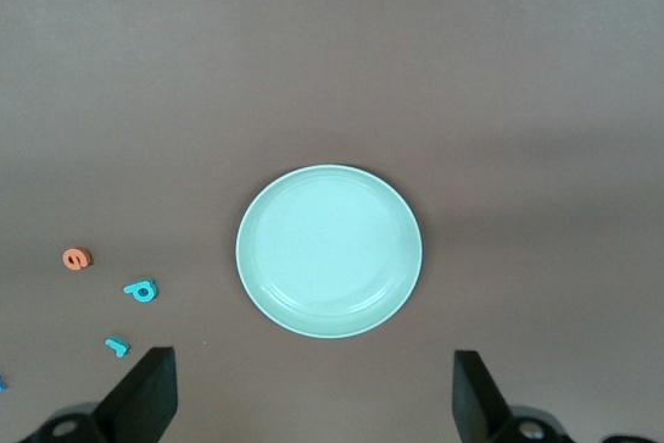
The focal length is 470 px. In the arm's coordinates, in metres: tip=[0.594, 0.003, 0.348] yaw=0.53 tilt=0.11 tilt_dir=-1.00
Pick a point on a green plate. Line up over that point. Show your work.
Green plate: pixel (329, 250)
Spot straight below the gripper: (334, 172)
Gap right in the image ≈ -0.008 m
Gap up in the image ≈ -0.091 m
Image right, in the arm's axes = (cos(yaw), sin(yaw)) = (cos(0.53), sin(0.53)) = (0.863, 0.506)
Image up, in the arm's axes = (-sin(yaw), cos(yaw)) = (-0.506, 0.863)
Move = gap right * image right + gap up * image up = -0.008 * (0.863, 0.506) + (-0.091) * (-0.506, 0.863) = (0.039, -0.083) m
Goal = tip + move = (0.594, 0.003) + (0.039, -0.083) = (0.633, -0.080) m
Length of the move = sqrt(0.039^2 + (-0.083)^2) = 0.092 m
Lined up to begin with (within 0.02 m)? 0.092 >= 0.02, so no
